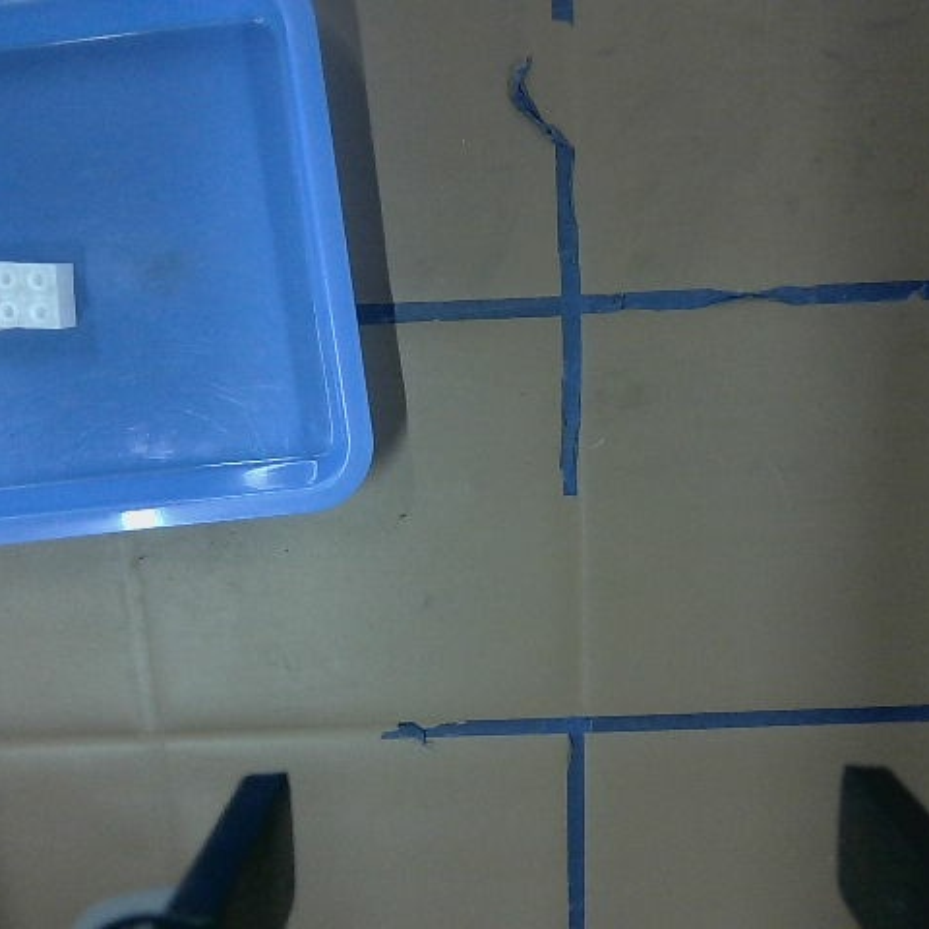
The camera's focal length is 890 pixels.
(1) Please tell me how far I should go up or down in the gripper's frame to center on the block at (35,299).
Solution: up: 114 millimetres
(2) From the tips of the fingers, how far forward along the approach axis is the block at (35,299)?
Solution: approx. 296 millimetres
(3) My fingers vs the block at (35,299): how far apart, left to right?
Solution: left: 241 millimetres
